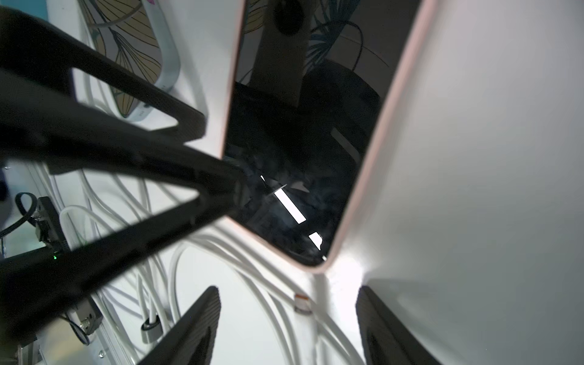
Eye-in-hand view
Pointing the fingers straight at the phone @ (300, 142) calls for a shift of 0.5cm to the right and 5.9cm up.
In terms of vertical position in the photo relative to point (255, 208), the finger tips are further down.
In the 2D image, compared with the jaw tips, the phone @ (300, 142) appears higher.
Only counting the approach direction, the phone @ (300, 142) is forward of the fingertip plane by 3.3cm.
